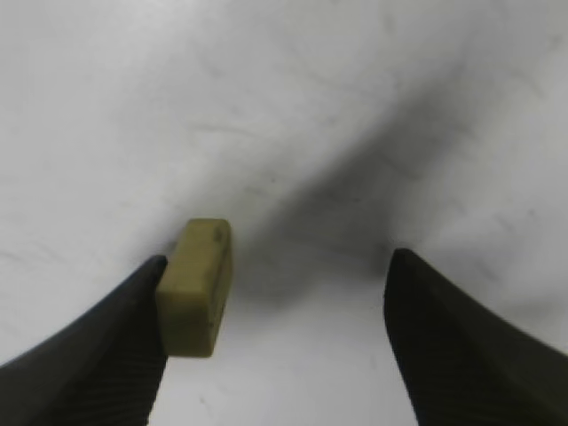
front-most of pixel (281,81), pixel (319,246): pixel (281,81)
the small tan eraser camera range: 9.9 cm
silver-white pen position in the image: silver-white pen not visible
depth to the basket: no basket in this image
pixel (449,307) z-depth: 8.9 cm
